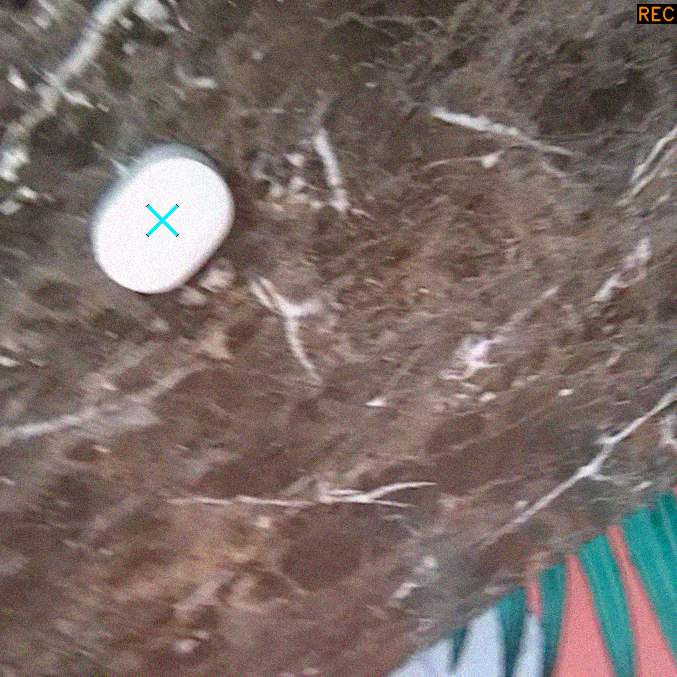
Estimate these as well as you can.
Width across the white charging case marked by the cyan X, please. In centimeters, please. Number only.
6.1
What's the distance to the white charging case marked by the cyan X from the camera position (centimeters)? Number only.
26.2
